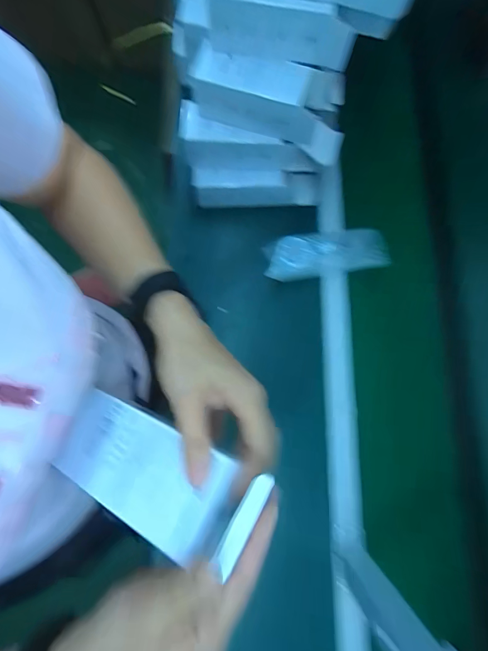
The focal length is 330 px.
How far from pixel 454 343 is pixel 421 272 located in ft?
0.43

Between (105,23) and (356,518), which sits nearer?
(356,518)

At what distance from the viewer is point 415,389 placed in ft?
1.92

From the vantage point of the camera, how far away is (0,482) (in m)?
0.17

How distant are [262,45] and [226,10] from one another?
0.06 metres

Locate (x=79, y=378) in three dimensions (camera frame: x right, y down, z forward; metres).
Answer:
(-0.109, 0.035, 0.216)

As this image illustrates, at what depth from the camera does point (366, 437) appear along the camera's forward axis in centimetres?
60.6

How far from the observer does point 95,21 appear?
1.11 m

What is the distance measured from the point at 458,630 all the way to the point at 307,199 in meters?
0.72

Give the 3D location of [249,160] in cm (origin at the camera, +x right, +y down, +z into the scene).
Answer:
(0.9, -28.8, 57.2)

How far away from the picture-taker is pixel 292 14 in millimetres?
413

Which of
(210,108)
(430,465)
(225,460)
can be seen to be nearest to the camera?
(225,460)

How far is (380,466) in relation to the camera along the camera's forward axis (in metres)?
0.59

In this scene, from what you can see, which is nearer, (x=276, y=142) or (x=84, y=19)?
(x=276, y=142)

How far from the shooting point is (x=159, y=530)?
0.728 ft

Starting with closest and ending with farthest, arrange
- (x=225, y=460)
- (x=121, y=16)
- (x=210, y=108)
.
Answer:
(x=225, y=460) → (x=210, y=108) → (x=121, y=16)

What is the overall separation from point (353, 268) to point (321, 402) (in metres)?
0.26

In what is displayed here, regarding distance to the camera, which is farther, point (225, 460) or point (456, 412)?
point (456, 412)

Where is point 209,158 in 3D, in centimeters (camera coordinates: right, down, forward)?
(-5.9, -28.8, 56.4)

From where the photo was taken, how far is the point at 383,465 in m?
0.59

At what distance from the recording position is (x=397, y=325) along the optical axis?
0.57 metres

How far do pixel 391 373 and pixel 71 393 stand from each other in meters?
0.54

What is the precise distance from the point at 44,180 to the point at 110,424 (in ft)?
0.68
